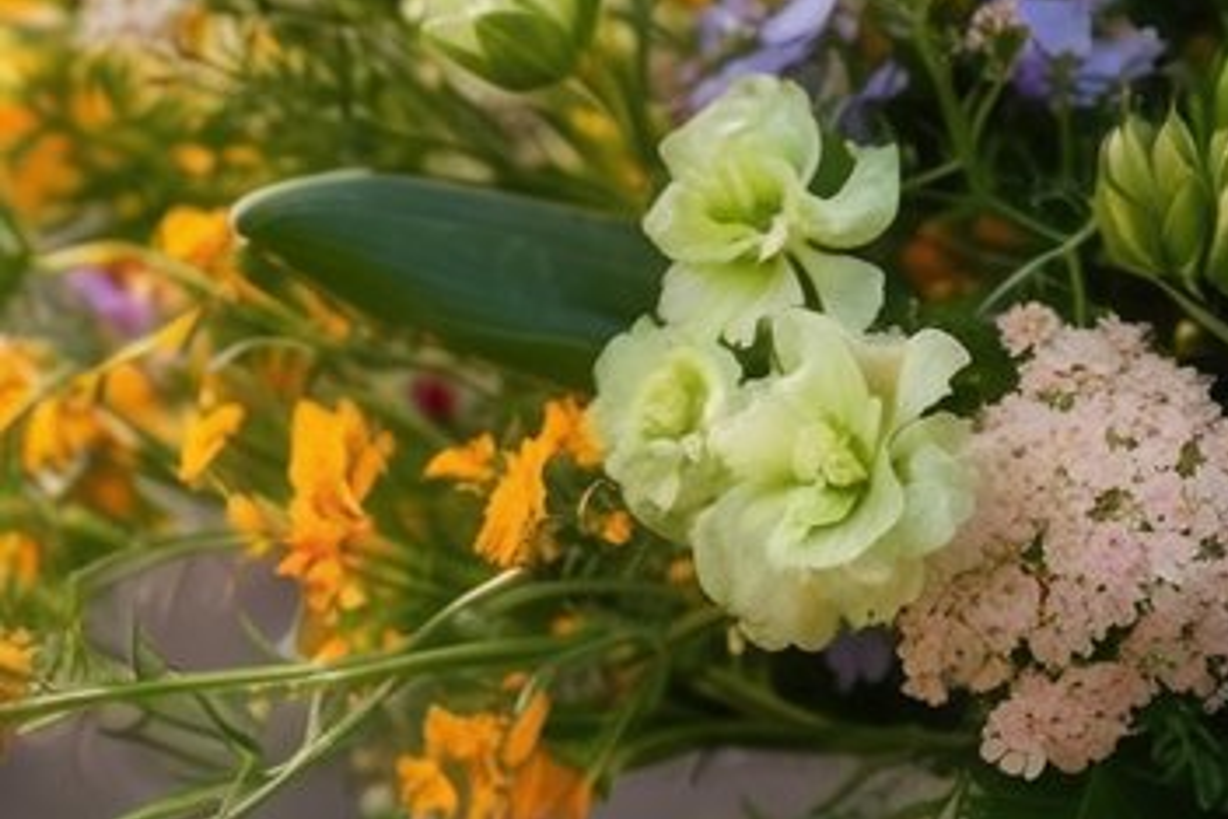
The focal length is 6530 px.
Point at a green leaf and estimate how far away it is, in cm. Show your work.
Location: (460, 264)
Endpoints: (236, 211), (652, 309)
Apparent size = √((652 - 236)² + (309 - 211)²) = 427 px
Physical size ≈ 5.2 cm
Depth = focal length × physical size / apparent size = 6530 × 5.2 / 427 = 79.5 cm
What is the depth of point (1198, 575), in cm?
77.4
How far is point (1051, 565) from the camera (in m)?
0.772
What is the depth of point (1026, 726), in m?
0.784
